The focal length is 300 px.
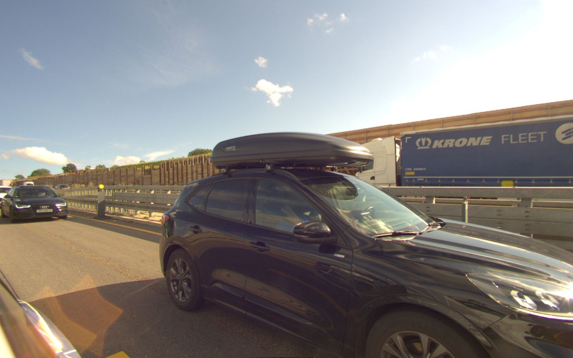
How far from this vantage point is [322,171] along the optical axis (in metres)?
3.92

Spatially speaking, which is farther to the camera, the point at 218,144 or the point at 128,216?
the point at 128,216

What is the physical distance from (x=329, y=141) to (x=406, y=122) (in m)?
6.38

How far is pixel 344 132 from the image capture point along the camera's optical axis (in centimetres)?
2440

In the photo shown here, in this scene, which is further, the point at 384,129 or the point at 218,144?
the point at 384,129

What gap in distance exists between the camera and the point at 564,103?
621 inches

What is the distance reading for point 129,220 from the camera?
11780mm

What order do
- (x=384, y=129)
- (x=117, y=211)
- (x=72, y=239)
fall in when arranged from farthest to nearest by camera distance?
(x=384, y=129)
(x=117, y=211)
(x=72, y=239)

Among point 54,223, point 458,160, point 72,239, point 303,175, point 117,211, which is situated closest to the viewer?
point 303,175

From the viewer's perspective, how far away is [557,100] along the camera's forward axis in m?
16.0

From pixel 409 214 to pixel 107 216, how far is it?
45.0 ft

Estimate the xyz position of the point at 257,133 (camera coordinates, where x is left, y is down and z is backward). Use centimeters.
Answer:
(29, -50, -346)

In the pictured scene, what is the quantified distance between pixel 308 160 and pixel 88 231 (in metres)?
9.34

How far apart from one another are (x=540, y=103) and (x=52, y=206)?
25.0 m

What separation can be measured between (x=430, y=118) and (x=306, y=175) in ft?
65.4

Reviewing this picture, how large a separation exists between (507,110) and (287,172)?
65.0ft

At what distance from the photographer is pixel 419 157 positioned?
15078 millimetres

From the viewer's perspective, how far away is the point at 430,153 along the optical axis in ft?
48.4

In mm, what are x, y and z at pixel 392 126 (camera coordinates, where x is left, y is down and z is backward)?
(-8097, -3645, -21807)

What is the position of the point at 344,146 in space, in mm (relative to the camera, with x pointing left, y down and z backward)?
(-5071, -2502, -24295)

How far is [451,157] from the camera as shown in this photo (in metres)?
14.1

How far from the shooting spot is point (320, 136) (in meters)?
25.9

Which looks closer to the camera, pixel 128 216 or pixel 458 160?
pixel 128 216
